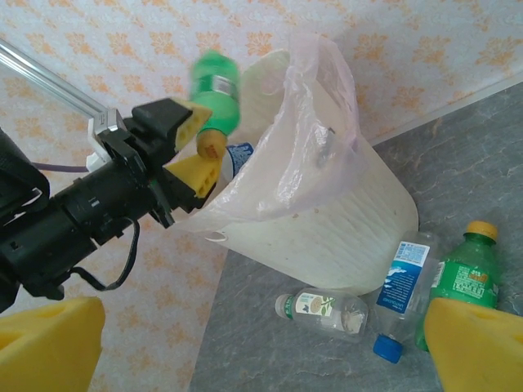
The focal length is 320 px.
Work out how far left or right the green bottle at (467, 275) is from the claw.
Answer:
21.3 centimeters right
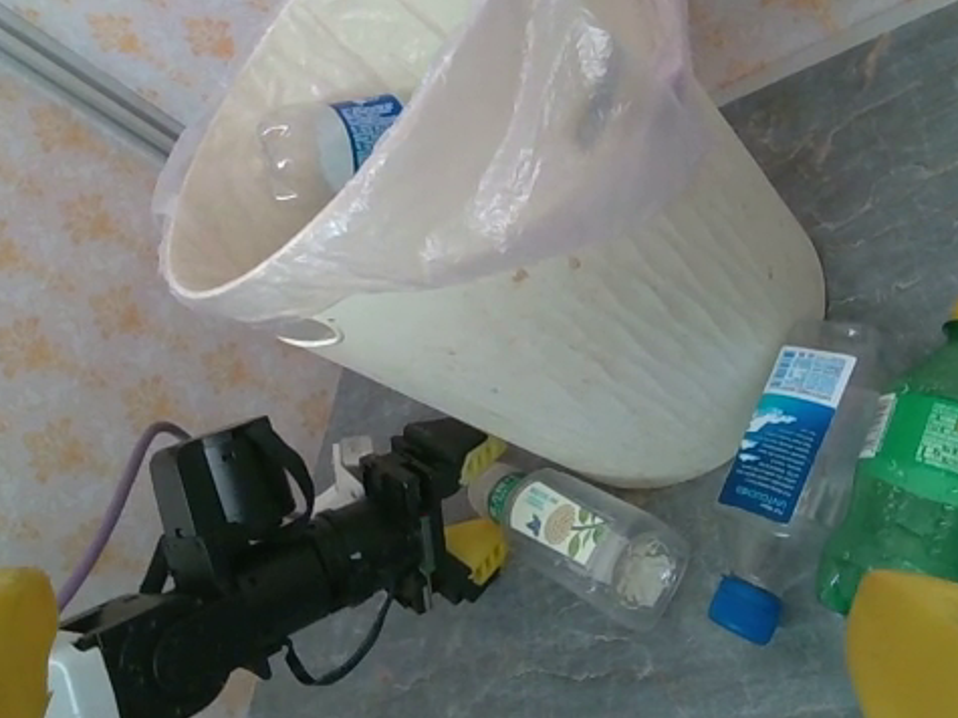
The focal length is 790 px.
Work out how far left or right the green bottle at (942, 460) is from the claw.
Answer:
20.2 centimeters right
